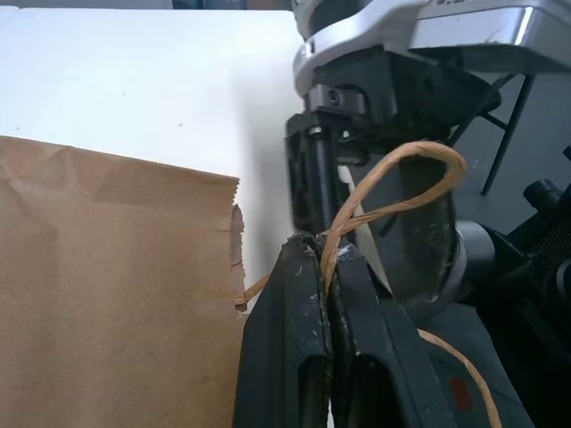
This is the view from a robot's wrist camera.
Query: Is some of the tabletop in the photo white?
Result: Yes, there is a white surface across the upper left.
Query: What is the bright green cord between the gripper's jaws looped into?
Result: The cord isn't bright green; it is tan, and it forms a simple loop above the jaws.
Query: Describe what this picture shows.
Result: Dark gripper jaws hold a looped tan cord next to a brown paper bag on a white surface, with other robot hardware behind them.
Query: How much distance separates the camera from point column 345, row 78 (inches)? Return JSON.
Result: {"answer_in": 5.4}
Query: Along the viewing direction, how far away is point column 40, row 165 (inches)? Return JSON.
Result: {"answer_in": 5.1}
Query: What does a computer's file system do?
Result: It organizes how files are stored, named and found on a storage device.
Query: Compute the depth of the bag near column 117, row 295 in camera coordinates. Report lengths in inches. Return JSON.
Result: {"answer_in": 4.4}
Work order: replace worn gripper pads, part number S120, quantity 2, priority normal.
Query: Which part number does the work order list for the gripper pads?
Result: The work order lists part number S120.
